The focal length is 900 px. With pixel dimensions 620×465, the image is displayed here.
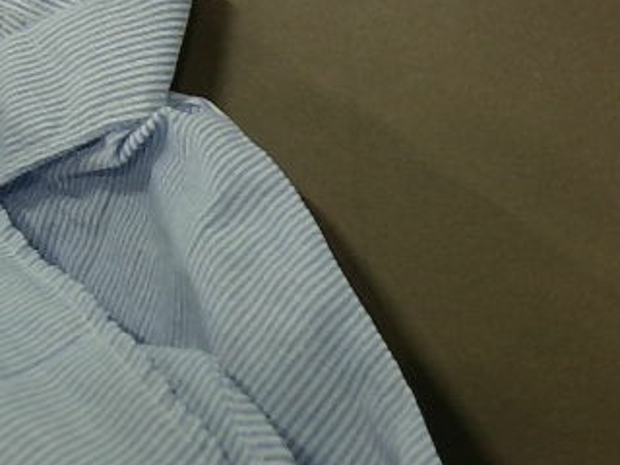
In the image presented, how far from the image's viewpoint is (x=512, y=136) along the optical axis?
22.5 cm

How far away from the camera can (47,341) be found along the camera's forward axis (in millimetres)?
222

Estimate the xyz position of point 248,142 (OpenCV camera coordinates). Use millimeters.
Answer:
(-16, -23, 229)

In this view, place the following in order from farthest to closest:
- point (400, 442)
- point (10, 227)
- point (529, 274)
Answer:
1. point (10, 227)
2. point (529, 274)
3. point (400, 442)

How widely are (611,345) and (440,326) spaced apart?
4.0 cm

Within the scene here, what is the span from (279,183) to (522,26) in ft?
0.24

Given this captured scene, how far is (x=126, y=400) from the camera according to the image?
7.90 inches

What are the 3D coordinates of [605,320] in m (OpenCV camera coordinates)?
(0.069, 0.021, 0.211)

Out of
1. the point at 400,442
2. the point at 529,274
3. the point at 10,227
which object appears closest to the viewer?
the point at 400,442

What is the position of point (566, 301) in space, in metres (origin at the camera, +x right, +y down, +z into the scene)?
(0.061, 0.016, 0.215)

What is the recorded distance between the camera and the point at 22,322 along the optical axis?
227 mm

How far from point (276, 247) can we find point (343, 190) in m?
0.03

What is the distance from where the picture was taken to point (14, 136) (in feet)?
0.84

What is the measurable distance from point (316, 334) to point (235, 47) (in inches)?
3.84

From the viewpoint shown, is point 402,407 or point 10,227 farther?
point 10,227

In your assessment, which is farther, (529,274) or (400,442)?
(529,274)

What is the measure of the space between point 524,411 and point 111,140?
12.9 cm

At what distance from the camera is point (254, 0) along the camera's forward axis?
259 mm

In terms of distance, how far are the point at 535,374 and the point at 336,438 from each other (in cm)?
5.3

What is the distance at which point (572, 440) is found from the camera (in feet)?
0.69

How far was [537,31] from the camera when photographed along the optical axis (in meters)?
0.23

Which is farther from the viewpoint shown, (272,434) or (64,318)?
(64,318)

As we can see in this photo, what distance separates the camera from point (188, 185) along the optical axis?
9.20 inches
